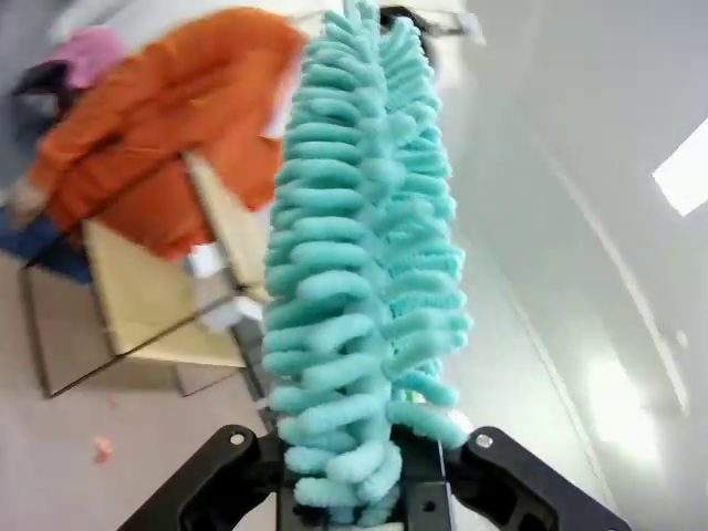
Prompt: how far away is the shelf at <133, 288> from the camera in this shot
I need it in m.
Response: 0.478 m, roughly.

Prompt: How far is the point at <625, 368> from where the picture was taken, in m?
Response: Looks like 2.188 m.

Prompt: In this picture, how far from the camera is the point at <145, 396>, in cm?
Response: I'd estimate 63.5 cm.

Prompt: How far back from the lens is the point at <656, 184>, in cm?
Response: That's 157.2 cm.

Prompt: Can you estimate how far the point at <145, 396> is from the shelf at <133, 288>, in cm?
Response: About 26.7 cm apart.

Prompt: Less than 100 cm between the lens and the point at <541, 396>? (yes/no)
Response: No.

